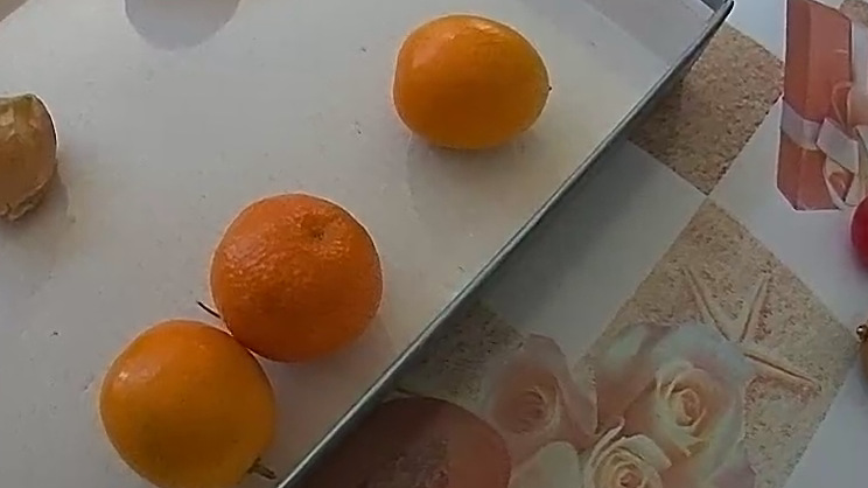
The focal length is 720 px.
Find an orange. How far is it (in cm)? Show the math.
Location: (296, 280)
Edges: (214, 303), (376, 249)
Size in pixels = √((376 - 214)² + (303 - 249)²) = 171 px
True size ≈ 3.4 cm
Depth = focal length · true size / size in pixels = 720 · 3.4 / 171 = 14.3 cm
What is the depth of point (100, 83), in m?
0.18
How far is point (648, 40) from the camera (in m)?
0.20
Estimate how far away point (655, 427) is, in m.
0.17
